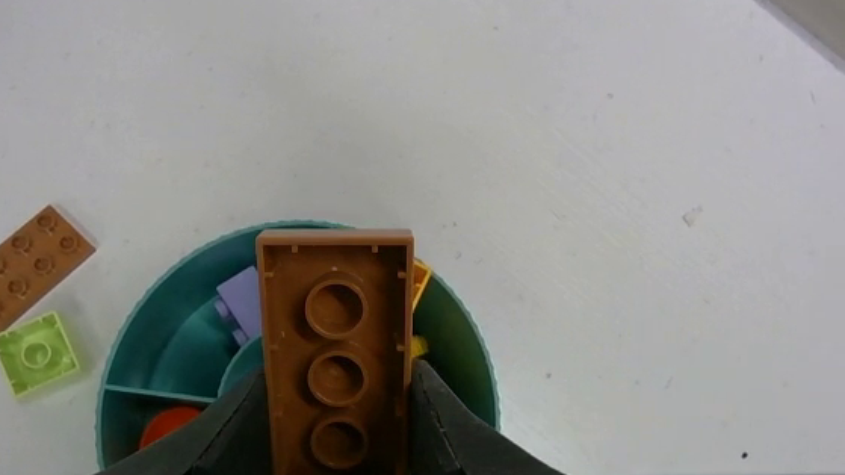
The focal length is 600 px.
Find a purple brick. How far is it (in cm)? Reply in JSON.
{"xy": [238, 294], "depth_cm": 25.9}
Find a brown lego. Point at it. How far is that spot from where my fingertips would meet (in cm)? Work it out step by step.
Where the fingertips would meet: pixel (343, 376), depth ≈ 14.9 cm
Brown lego: pixel (336, 286), depth ≈ 12.7 cm
Ahead = object depth - fingertip depth = 12.7 - 14.9 = -2.2 cm
Right of the fingertips ≈ -0.1 cm
Down from the fingertips ≈ -2.2 cm
Straight-line distance = sqrt(ahead^2 + right^2 + down^2) = sqrt((-2.2)^2 + (-0.1)^2 + (-2.2)^2) = 3.1 cm
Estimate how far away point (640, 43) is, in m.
0.40
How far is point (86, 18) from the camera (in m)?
0.34
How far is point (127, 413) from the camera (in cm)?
23.0
